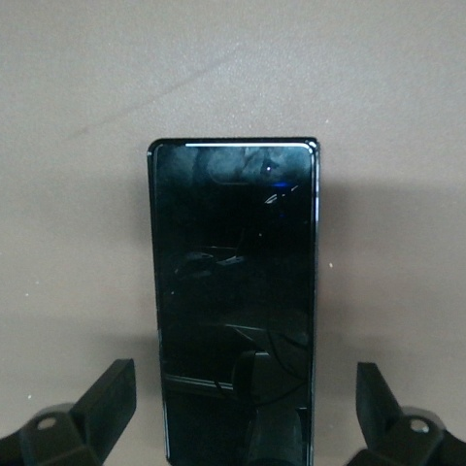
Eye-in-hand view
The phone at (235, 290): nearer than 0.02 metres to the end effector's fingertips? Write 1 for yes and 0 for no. 0
